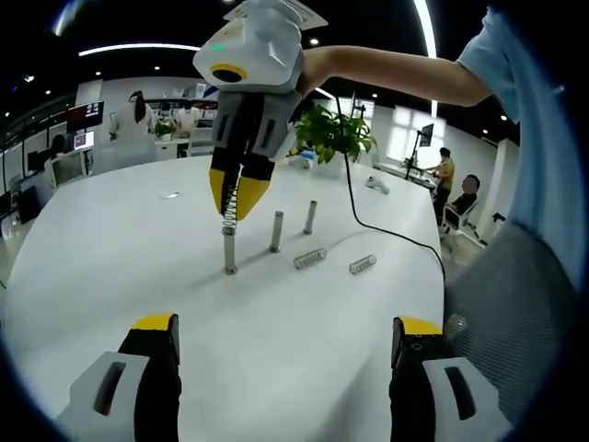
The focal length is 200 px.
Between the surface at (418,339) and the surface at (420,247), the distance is 14.6 inches.
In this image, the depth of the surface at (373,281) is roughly 9.7 inches.
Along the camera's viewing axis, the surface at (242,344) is 5.6 inches out.
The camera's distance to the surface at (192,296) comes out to 7.1 inches.
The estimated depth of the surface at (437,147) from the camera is 145.4 inches.
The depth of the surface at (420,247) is 14.2 inches.
